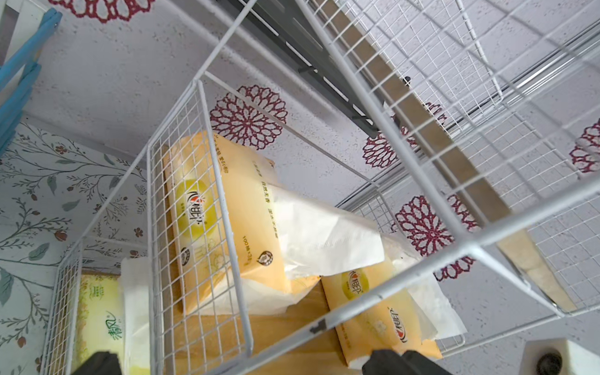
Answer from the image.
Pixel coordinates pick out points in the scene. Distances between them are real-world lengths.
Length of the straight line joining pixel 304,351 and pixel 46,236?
They're about 36.6 centimeters apart.
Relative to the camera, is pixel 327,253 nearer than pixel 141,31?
Yes
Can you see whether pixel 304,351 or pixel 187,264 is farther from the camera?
Pixel 304,351 is further away.
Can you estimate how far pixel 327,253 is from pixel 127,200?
39.1 centimeters
